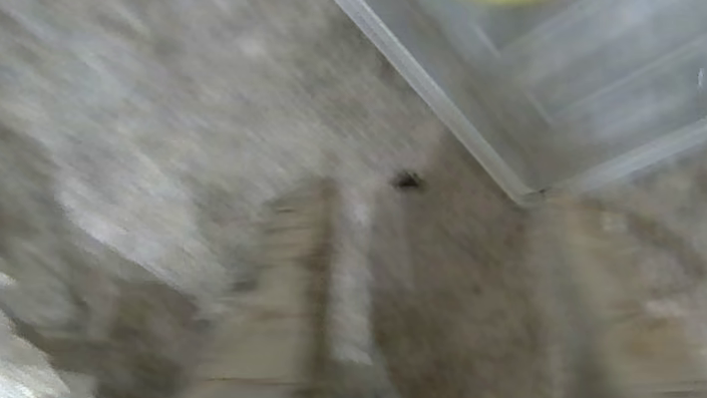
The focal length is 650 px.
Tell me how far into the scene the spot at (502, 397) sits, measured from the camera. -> 37.2 cm
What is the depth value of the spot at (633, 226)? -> 26.9 cm
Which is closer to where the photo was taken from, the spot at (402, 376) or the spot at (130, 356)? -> the spot at (402, 376)
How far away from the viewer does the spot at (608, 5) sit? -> 22.0 cm
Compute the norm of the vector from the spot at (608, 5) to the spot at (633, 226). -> 9.7 cm
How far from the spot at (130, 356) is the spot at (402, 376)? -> 22.6 cm
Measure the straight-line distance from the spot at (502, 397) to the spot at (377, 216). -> 14.4 cm
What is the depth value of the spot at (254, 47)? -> 28.2 cm
